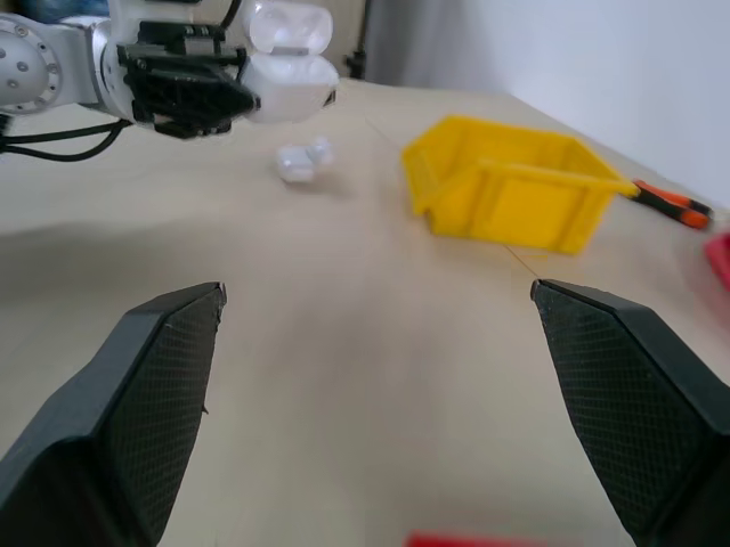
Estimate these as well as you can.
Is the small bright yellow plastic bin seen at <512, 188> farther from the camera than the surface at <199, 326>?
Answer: yes
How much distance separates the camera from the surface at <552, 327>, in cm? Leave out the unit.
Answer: 9.4
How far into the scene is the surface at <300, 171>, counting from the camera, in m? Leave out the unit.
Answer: 0.443
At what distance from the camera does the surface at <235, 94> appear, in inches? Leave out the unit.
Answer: 10.2
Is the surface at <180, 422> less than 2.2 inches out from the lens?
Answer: no
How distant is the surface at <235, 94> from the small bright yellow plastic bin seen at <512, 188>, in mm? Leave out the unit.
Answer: 244
